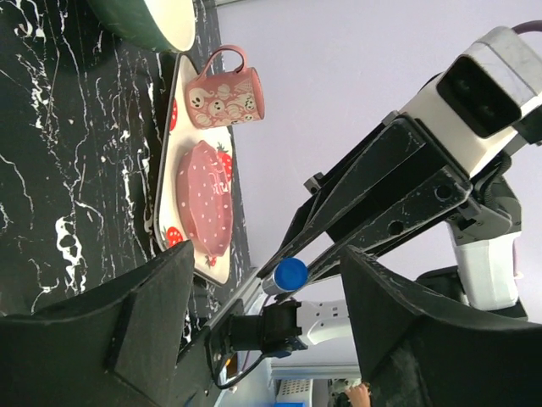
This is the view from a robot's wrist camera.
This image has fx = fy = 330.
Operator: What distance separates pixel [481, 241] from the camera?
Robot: Approximately 32.7 centimetres.
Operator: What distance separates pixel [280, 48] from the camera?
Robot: Approximately 85.8 centimetres.
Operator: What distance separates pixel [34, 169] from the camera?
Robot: Approximately 25.8 centimetres.
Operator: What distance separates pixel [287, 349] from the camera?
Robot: Approximately 55.3 centimetres.
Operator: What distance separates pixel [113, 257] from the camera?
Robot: Approximately 33.7 centimetres.
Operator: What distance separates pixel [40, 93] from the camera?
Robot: Approximately 27.1 centimetres.
